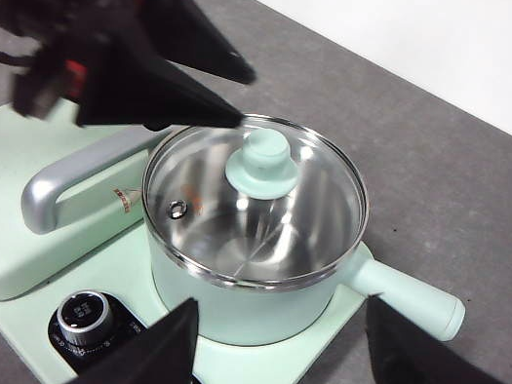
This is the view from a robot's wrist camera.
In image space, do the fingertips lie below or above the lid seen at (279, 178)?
In the photo, the fingertips are below the lid seen at (279, 178).
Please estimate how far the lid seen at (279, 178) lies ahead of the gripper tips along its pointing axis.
Around 16.5 cm to go.
